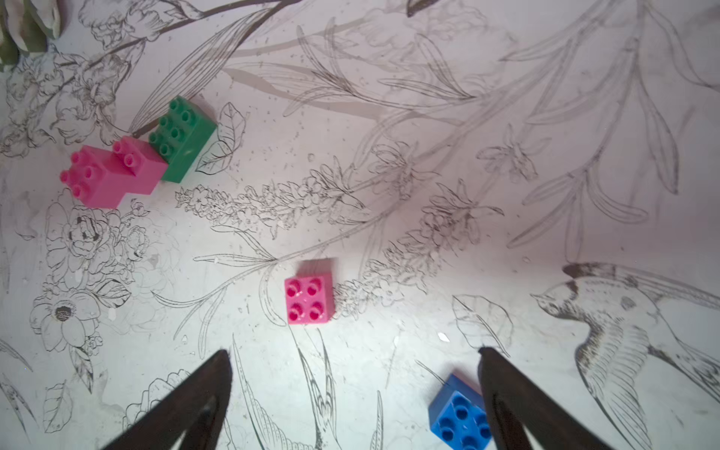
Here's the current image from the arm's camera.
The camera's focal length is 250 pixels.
forward distance from the jaw tips along the gripper's pointing direction to the blue brick seen at (456, 411) ... 0.032 m.
forward distance from the jaw tips along the gripper's pointing direction to the green lego brick seen at (183, 132) ... 0.160 m.
forward distance from the jaw tips along the gripper's pointing direction to the pink brick seen at (308, 291) ... 0.081 m.
